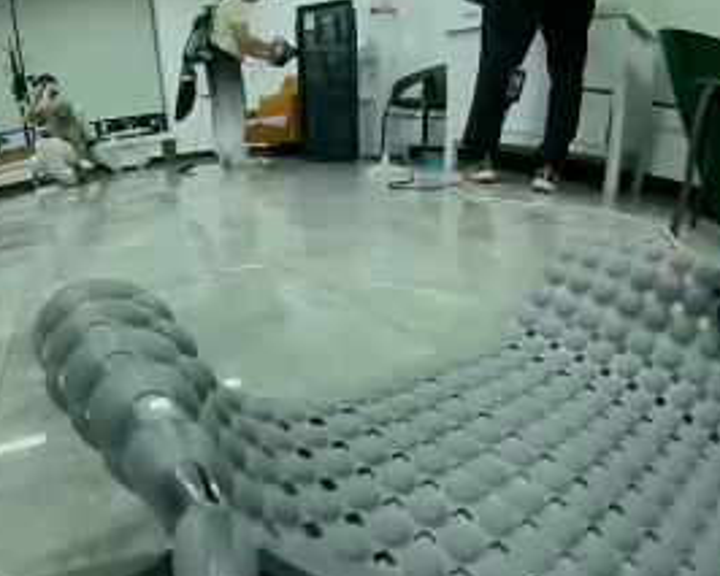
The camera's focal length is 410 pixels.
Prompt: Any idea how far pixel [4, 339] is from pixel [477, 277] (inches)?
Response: 24.6 inches

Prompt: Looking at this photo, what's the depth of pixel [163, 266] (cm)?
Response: 60.3 centimeters

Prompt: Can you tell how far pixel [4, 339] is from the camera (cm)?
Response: 34.2 centimeters

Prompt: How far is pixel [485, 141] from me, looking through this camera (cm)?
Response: 169.1 centimeters

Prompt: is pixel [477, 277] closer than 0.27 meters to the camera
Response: nope

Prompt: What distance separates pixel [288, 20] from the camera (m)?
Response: 3.704 meters

